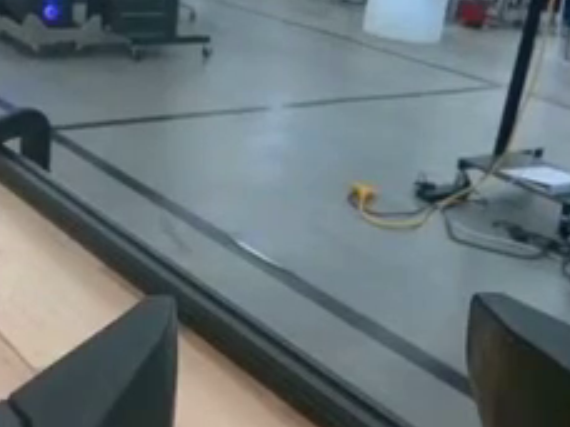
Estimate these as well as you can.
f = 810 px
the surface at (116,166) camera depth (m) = 3.4
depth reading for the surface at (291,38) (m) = 6.1
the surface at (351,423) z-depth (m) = 0.4
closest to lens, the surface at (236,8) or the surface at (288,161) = surface at (288,161)
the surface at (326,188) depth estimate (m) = 3.6
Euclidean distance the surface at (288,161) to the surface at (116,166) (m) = 0.8
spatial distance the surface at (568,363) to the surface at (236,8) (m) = 6.4
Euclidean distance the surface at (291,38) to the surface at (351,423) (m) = 5.9
